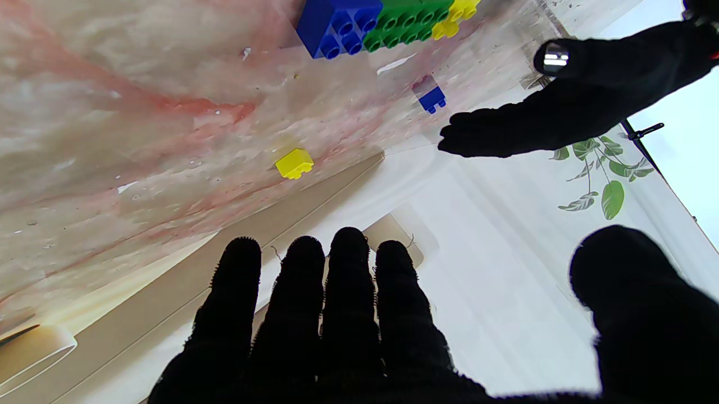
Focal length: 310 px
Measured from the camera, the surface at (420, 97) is 16.0 inches away.
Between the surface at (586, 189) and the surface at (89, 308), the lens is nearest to the surface at (89, 308).
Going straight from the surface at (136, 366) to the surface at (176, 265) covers 5.6 inches.
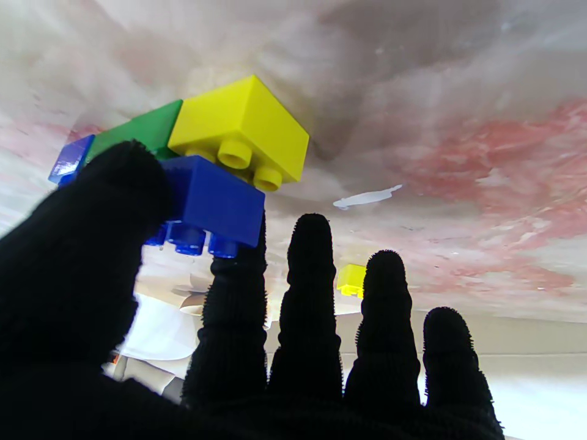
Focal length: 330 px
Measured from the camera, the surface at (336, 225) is 8.2 inches away.
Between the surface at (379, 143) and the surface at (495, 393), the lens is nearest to the surface at (379, 143).
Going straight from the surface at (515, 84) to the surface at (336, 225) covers 5.1 inches.
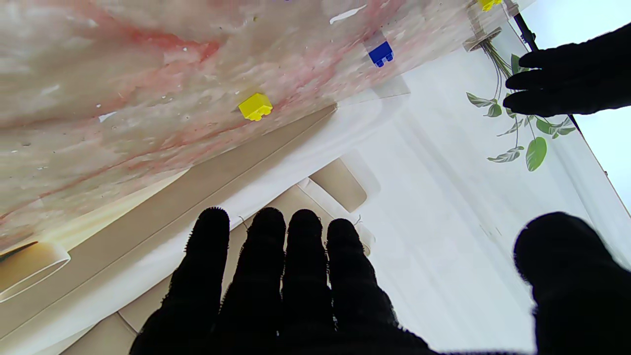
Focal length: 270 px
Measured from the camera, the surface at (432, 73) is 30.7 inches away.
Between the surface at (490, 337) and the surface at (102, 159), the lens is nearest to the surface at (102, 159).
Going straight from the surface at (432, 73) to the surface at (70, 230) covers 35.9 inches.
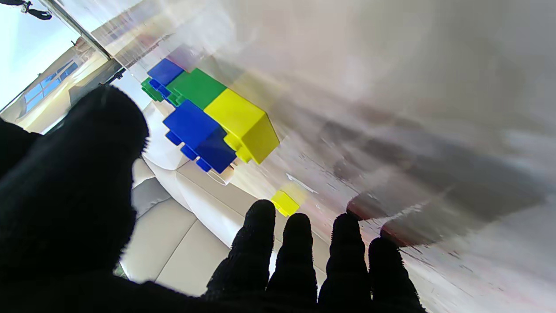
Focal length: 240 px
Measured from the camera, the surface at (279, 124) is 4.7 inches away.
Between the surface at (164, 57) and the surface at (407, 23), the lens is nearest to the surface at (407, 23).
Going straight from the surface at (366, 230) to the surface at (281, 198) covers 7.1 inches.
